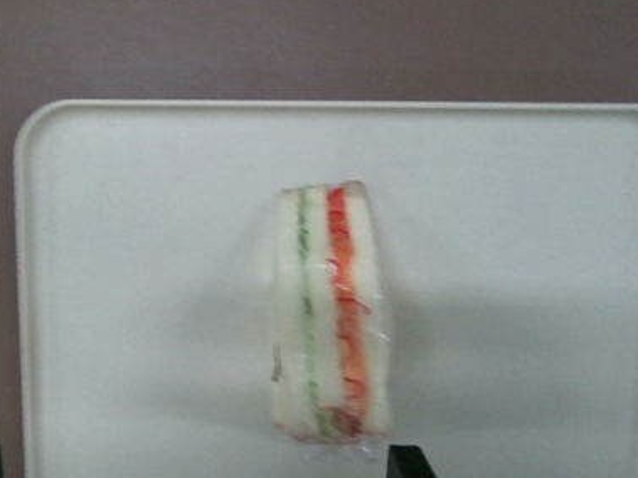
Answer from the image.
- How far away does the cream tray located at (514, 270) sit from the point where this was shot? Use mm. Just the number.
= 388
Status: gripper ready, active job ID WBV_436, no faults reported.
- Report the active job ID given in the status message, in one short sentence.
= The active job ID is WBV_436.
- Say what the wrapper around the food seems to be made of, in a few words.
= Clear, thin plastic film
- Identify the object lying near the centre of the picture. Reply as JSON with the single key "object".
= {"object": "wrapped sandwich"}
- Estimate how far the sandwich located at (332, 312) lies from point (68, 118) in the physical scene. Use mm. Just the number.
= 190
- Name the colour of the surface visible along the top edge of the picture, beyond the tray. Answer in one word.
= Brown
